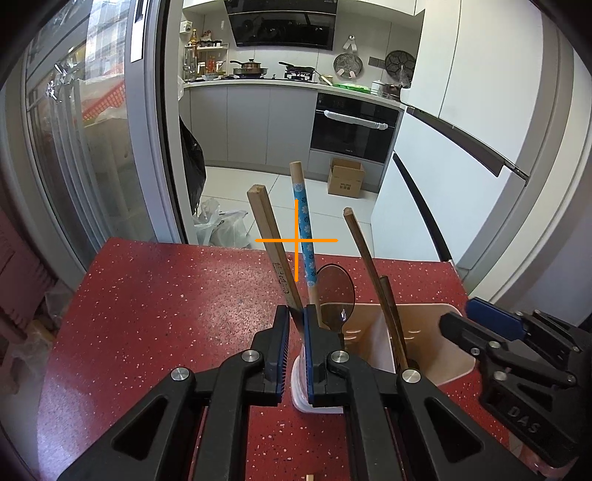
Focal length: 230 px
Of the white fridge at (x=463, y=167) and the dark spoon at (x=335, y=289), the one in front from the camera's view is the dark spoon.
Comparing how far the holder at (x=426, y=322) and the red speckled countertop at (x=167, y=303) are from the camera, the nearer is the holder.
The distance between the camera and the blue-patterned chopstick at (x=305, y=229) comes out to 14.0 cm.
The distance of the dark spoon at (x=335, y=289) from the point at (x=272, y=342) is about 8.1 cm.
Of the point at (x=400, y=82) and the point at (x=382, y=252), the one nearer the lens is the point at (x=382, y=252).
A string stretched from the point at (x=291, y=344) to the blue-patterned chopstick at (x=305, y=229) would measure 19.6 cm.
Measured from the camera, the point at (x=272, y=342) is 8.8 cm away.
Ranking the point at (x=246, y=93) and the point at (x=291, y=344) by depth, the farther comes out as the point at (x=246, y=93).
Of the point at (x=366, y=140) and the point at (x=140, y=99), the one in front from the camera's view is the point at (x=140, y=99).
